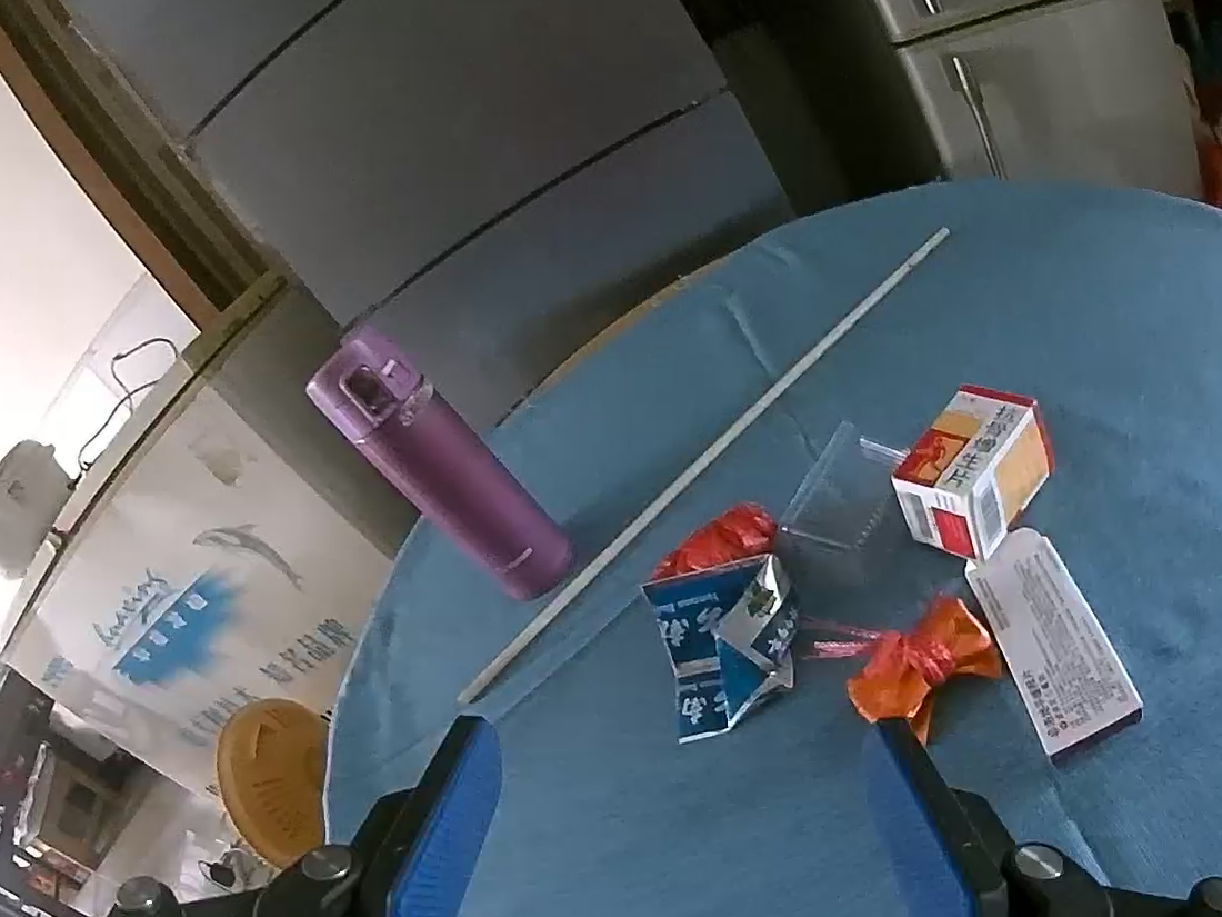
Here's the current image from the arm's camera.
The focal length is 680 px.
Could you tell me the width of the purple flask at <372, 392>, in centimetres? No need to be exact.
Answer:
Around 6 centimetres.
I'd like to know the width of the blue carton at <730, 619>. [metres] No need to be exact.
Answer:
Around 0.07 metres.
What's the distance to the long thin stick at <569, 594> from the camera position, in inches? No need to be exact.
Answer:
Around 18 inches.
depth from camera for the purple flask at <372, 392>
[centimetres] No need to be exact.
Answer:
Around 36 centimetres.
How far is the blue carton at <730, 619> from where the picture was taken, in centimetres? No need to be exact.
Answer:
Around 34 centimetres.
